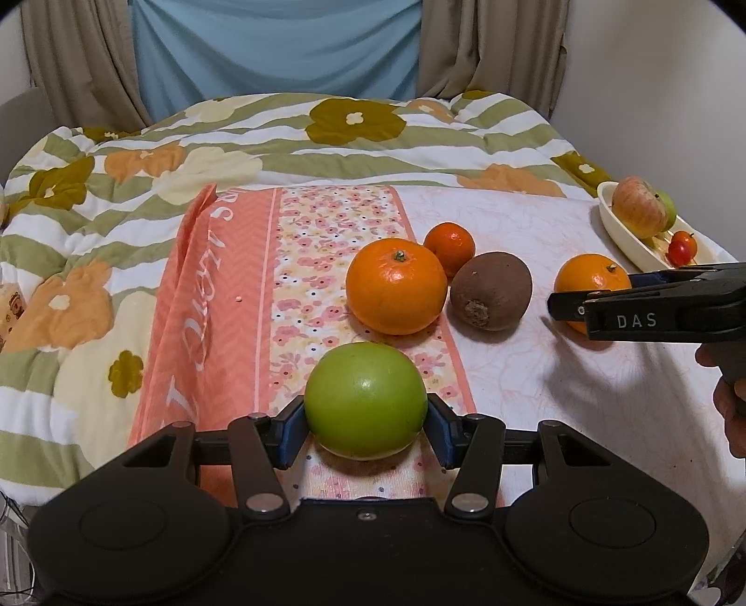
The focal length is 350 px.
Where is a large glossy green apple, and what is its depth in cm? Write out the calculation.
Location: (366, 396)
Edge pixels: (304, 401), (426, 401)
Size in pixels = 426 − 304 = 122 px
True size ≈ 4.8 cm
Distance from the camera = focal length × true size ÷ size in pixels = 350 × 4.8 ÷ 122 = 13.8 cm
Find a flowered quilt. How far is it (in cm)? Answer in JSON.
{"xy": [99, 203], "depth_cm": 60.8}
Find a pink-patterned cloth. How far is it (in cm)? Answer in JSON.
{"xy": [250, 308], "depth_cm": 21.5}
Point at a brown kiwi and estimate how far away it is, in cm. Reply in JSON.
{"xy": [490, 291], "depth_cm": 19.1}
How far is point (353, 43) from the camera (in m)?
1.061
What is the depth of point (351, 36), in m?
1.033
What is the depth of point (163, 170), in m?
0.675
